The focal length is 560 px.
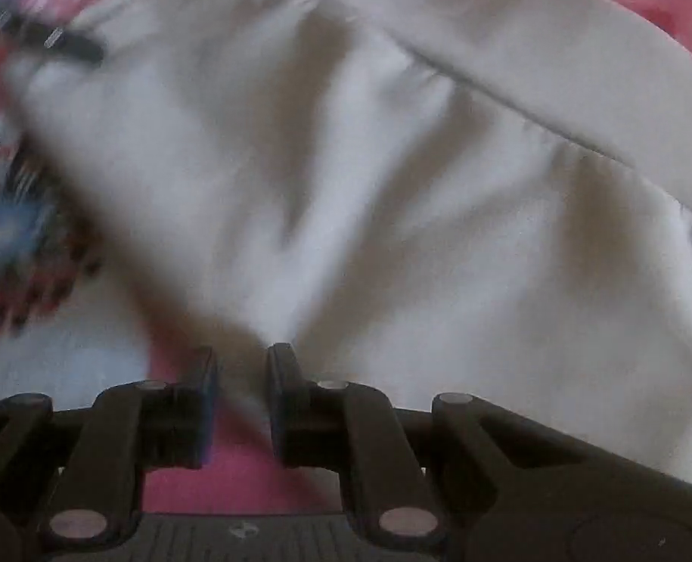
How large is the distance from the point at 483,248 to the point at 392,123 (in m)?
0.064

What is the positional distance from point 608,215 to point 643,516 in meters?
0.136

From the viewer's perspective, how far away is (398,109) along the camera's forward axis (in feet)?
0.705

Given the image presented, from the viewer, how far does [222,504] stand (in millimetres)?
153

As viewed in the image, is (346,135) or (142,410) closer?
(142,410)

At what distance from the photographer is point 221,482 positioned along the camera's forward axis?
0.513 feet

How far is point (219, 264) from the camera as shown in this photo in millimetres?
184

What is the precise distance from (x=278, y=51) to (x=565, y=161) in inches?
5.29

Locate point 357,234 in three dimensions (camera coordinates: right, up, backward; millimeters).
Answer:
(4, 16, -194)

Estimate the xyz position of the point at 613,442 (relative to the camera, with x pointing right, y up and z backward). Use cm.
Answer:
(7.9, -4.7, -14.6)

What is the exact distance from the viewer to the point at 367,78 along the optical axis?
0.220m

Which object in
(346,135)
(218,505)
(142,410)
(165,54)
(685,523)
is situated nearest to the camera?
(685,523)

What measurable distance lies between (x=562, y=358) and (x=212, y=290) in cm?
11.2

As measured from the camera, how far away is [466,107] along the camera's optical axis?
0.678 ft

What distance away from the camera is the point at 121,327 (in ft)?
0.661

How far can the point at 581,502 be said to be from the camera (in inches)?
2.50

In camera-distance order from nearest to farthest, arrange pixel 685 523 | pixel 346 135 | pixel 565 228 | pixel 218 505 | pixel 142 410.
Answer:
pixel 685 523 → pixel 142 410 → pixel 218 505 → pixel 565 228 → pixel 346 135

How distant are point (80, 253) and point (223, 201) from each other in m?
0.072

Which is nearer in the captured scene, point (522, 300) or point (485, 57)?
point (522, 300)

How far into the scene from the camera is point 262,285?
180 millimetres

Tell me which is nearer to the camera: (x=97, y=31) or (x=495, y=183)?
(x=495, y=183)

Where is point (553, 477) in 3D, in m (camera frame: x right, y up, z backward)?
(0.028, -0.026, -0.069)

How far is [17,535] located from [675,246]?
192 millimetres
